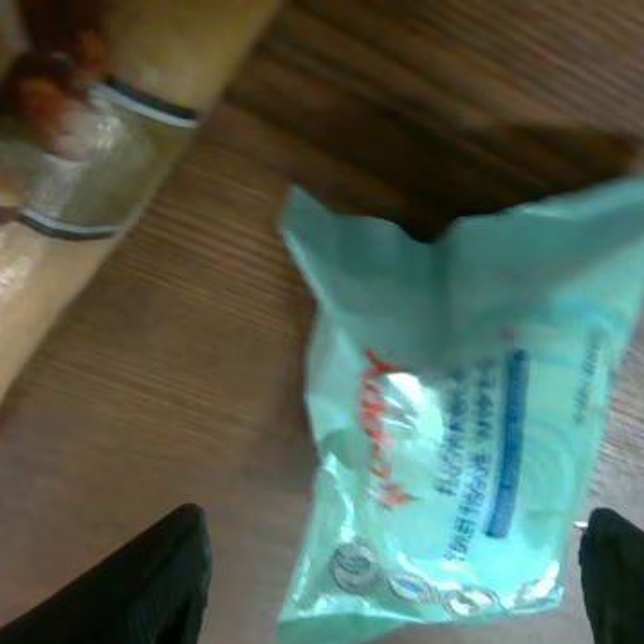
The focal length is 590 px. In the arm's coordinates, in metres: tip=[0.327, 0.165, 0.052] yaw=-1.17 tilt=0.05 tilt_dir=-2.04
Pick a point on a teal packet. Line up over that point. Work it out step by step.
Teal packet: at (473, 334)
Where the gripper would land: (389, 451)
Gap right in the image ≈ 0.017 m
Gap up in the image ≈ 0.021 m
Image right, in the arm's axes = (cos(yaw), sin(yaw)) = (cos(-1.17), sin(-1.17)) = (0.390, -0.921)
Image up, in the arm's axes = (-sin(yaw), cos(yaw)) = (0.921, 0.390)
Move = gap right × image right + gap up × image up = 0.017 × (0.390, -0.921) + 0.021 × (0.921, 0.390) = (0.026, -0.007) m
New position = tip + move = (0.327, 0.165) + (0.026, -0.007) = (0.353, 0.158) m
Length of the move = √(0.026² + (-0.007)²) = 0.027 m
Lined up already (within 0.02 m)? 0.027 ≥ 0.02, so no
